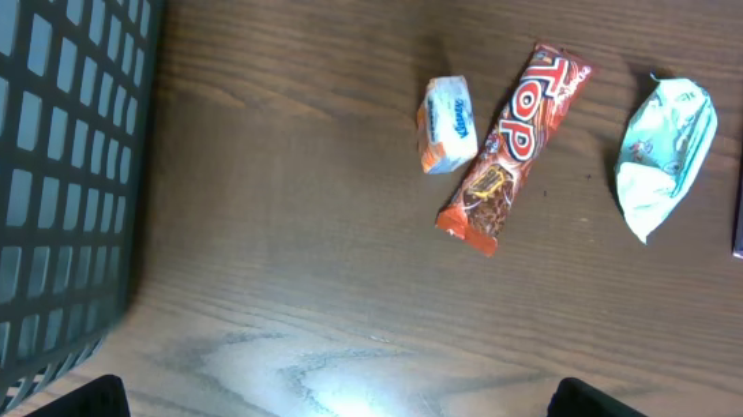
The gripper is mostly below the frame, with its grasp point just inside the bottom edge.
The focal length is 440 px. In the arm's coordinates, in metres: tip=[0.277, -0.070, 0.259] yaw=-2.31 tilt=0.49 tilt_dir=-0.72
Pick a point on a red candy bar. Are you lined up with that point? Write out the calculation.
Red candy bar: pixel (472, 217)
Spot straight below the gripper: (336, 300)
Gap right in the image ~ 0.104 m
Gap up in the image ~ 0.067 m
Image right, in the arm's axes = (cos(yaw), sin(yaw)) = (cos(-2.31), sin(-2.31)) = (-0.674, -0.739)
Image up, in the arm's axes = (-sin(yaw), cos(yaw)) = (0.739, -0.674)
Move = gap right * image right + gap up * image up = 0.104 * (-0.674, -0.739) + 0.067 * (0.739, -0.674) = (-0.021, -0.122) m
Target = tip + move = (0.277, -0.070) + (-0.021, -0.122) = (0.256, -0.192) m
Length of the move = sqrt((-0.021)**2 + (-0.122)**2) = 0.124 m
Lined up (within 0.02 m)? 0.124 >= 0.02, so no
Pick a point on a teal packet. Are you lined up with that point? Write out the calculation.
Teal packet: pixel (672, 124)
Spot straight below the gripper: (336, 300)
Gap right in the image ~ 0.243 m
Gap up in the image ~ 0.135 m
Image right, in the arm's axes = (cos(yaw), sin(yaw)) = (cos(-2.31), sin(-2.31)) = (-0.674, -0.739)
Image up, in the arm's axes = (-sin(yaw), cos(yaw)) = (0.739, -0.674)
Move = gap right * image right + gap up * image up = 0.243 * (-0.674, -0.739) + 0.135 * (0.739, -0.674) = (-0.064, -0.271) m
Target = tip + move = (0.277, -0.070) + (-0.064, -0.271) = (0.213, -0.341) m
Length of the move = sqrt((-0.064)**2 + (-0.271)**2) = 0.278 m
Lined up (within 0.02 m)? 0.278 >= 0.02, so no
